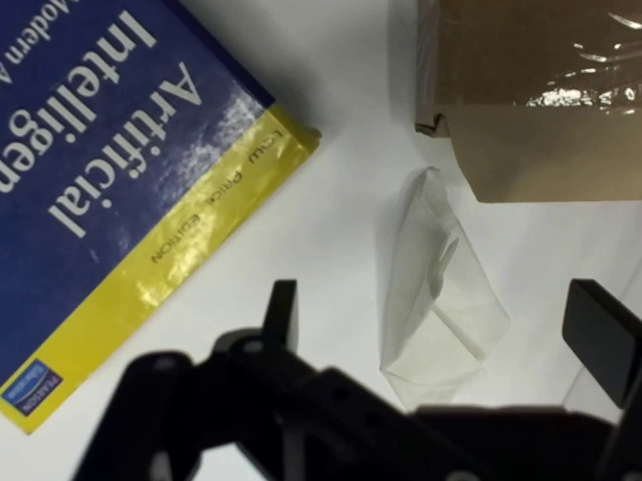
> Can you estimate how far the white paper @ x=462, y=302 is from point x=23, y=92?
approximately 0.218m
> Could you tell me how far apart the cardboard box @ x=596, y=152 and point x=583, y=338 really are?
approximately 0.086m
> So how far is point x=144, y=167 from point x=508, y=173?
approximately 0.146m
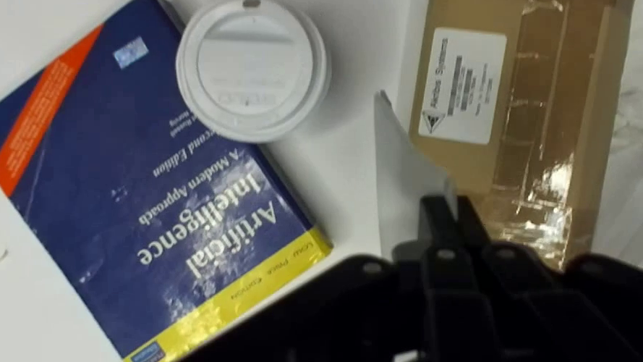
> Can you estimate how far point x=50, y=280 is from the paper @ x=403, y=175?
approximately 0.397m
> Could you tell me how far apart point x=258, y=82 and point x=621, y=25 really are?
approximately 0.257m
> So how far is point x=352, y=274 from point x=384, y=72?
approximately 0.331m
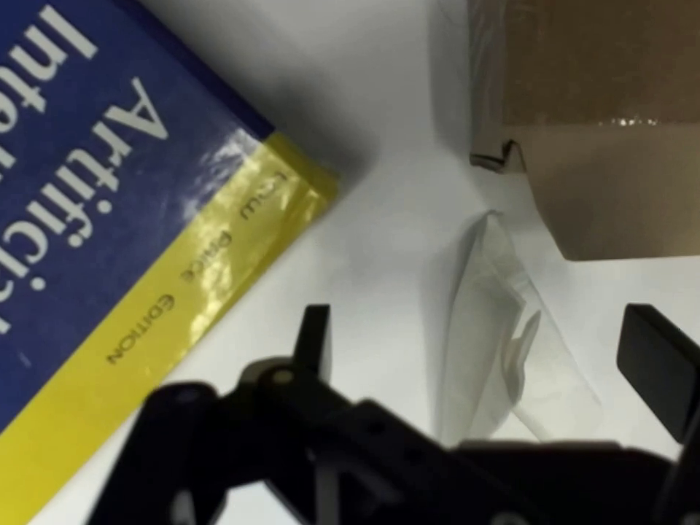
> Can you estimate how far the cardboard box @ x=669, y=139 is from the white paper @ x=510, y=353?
approximately 0.075m
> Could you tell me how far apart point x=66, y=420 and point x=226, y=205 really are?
approximately 0.079m
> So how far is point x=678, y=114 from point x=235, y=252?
approximately 0.123m
